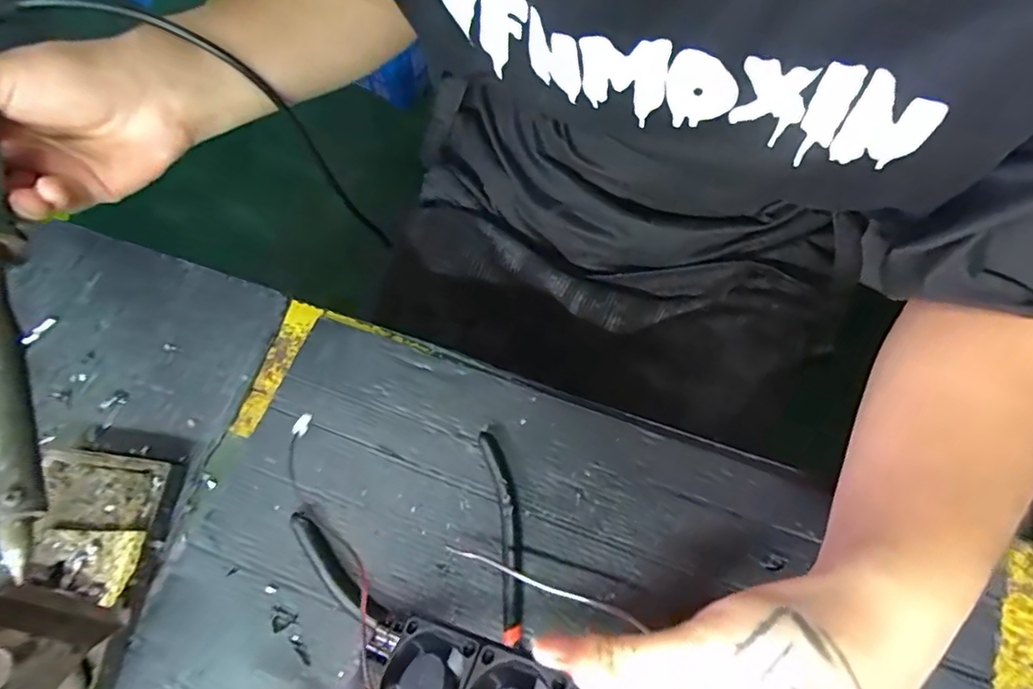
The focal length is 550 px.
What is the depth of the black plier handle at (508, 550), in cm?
29.6
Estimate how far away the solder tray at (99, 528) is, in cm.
29.8
